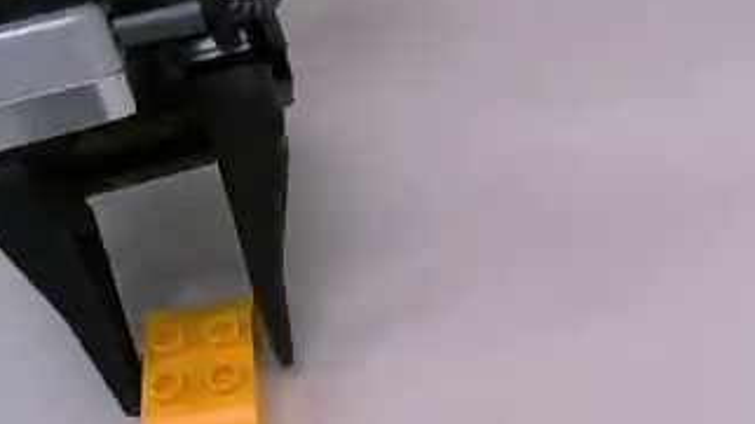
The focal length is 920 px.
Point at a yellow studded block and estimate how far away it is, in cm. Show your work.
Pixel: (200, 390)
Endpoints: (144, 406), (258, 394)
Size in the image = sqrt((258 - 144)^2 + (406 - 394)^2) = 115 px
Physical size: about 3.1 cm
Distance = focal length * physical size / size in the image = 920 * 3.1 / 115 = 24.8 cm
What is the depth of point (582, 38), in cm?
39.2
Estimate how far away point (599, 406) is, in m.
0.285
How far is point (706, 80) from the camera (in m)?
0.378
